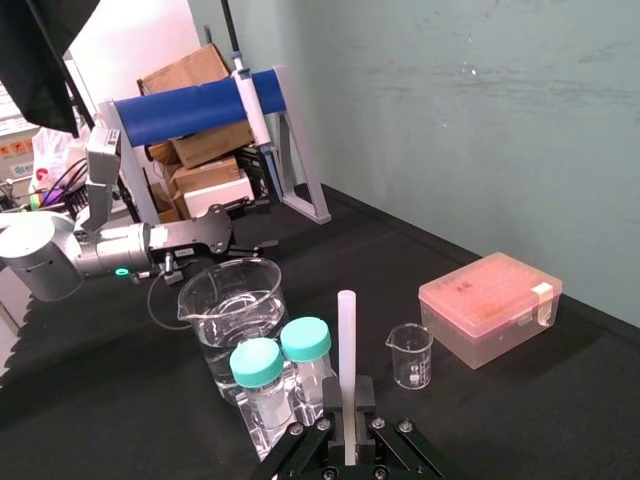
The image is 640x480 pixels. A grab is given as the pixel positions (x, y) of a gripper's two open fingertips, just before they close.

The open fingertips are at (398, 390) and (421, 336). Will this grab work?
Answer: Yes

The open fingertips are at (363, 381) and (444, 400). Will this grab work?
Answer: No

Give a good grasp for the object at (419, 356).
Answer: [[377, 362], [445, 361]]

